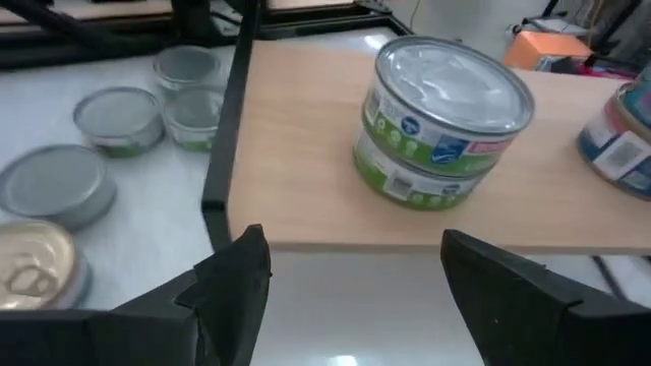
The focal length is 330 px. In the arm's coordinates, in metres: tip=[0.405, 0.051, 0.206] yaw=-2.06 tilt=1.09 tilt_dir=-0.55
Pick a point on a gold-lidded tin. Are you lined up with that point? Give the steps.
Gold-lidded tin: at (44, 264)
Spot straight below the gripper: (337, 308)
Error right in the image ≈ -0.210 m
Error up in the image ≈ 0.059 m
Image right, in the arm's axes = (cos(yaw), sin(yaw)) = (cos(-2.06), sin(-2.06)) = (-0.470, -0.883)
Image up, in the arm's axes = (-sin(yaw), cos(yaw)) = (0.883, -0.470)
Move = error right · image right + error up · image up = -0.210 · (-0.470, -0.883) + 0.059 · (0.883, -0.470) = (0.151, 0.158) m
Goal = tip + move = (0.405, 0.051) + (0.151, 0.158) = (0.556, 0.209) m
Length of the move = √(0.151² + 0.158²) = 0.219 m
Lined up (within 0.02 m)? 0.219 ≥ 0.02, so no
